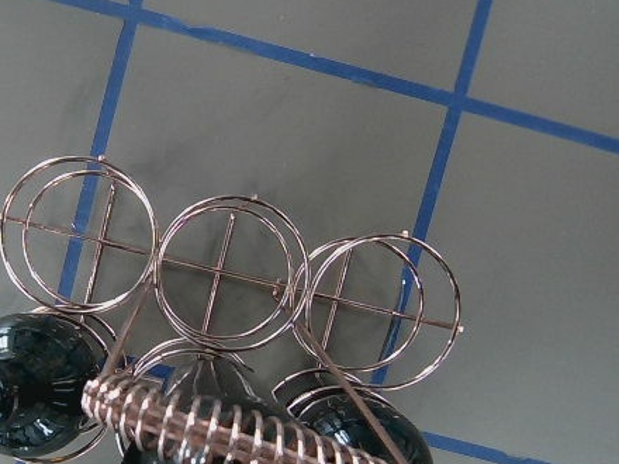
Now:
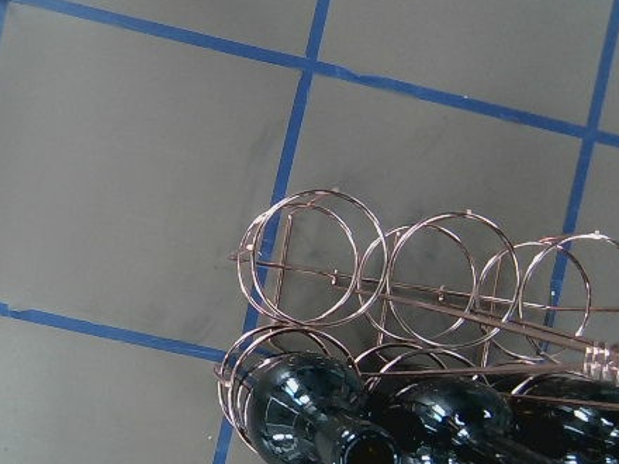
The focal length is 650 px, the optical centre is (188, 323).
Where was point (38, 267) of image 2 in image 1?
out of view
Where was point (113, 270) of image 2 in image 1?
out of view
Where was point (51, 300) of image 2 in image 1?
out of view
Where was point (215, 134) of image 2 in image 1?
[26, 90]
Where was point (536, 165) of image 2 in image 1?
[392, 135]
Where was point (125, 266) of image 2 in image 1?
out of view
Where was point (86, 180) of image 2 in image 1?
out of view
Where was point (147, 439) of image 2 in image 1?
out of view
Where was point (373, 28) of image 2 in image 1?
out of view
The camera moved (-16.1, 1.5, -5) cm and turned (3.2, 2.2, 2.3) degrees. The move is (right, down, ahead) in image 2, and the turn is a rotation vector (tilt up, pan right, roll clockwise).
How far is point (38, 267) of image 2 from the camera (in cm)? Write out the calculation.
Match in image 1: out of view, so can't triangulate
Depth by eye ≈ 51.3 cm
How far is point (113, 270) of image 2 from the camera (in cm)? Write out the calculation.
Match in image 1: out of view, so can't triangulate
Depth by eye ≈ 51.6 cm
